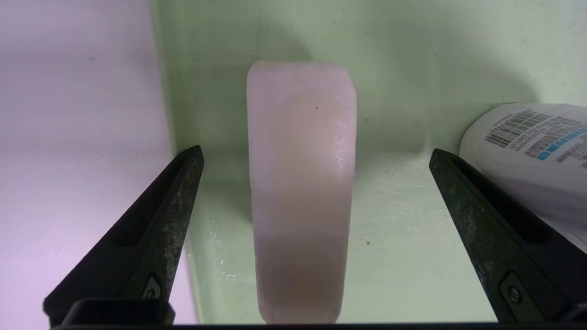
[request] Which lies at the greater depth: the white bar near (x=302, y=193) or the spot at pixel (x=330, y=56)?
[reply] The spot at pixel (x=330, y=56)
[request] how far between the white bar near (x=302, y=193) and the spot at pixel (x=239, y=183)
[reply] 0.068 metres
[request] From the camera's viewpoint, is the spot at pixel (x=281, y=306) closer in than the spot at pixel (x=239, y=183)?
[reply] Yes
